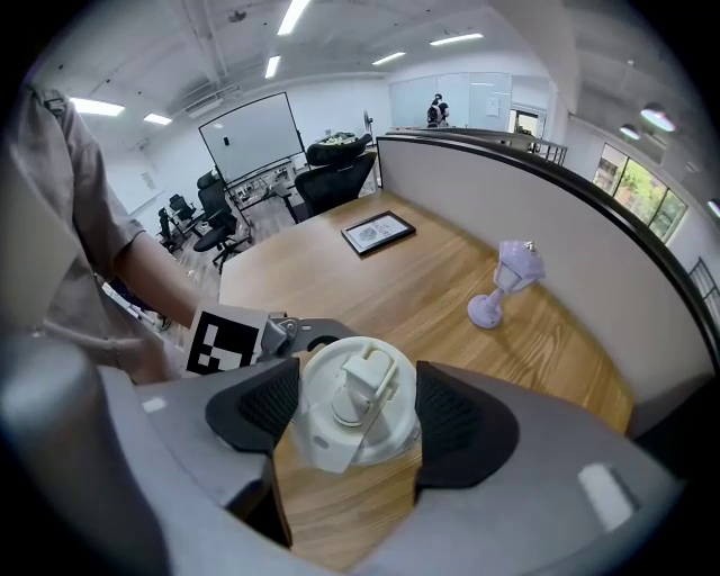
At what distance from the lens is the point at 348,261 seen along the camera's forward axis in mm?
484

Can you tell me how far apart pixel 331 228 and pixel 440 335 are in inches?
19.70

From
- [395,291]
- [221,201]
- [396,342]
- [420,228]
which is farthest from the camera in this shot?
[221,201]

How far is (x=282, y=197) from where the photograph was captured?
111.5 cm

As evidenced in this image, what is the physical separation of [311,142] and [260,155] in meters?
2.785

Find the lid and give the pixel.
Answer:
[359,394]

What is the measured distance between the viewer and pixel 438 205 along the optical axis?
0.551m

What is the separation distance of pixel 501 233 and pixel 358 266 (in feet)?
1.379

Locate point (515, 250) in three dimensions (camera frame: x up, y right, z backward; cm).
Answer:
(4.3, 22.4, -19.0)

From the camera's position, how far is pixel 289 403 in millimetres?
75

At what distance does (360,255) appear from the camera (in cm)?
49.0

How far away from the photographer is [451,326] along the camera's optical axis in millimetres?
317

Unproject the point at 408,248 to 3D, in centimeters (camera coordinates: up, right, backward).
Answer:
(9.4, 14.6, -48.2)

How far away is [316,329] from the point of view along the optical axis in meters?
0.190

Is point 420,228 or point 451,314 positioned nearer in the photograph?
point 451,314

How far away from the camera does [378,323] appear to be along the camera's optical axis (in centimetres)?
35.0

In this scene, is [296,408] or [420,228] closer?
[296,408]

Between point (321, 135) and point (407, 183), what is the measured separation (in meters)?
4.828
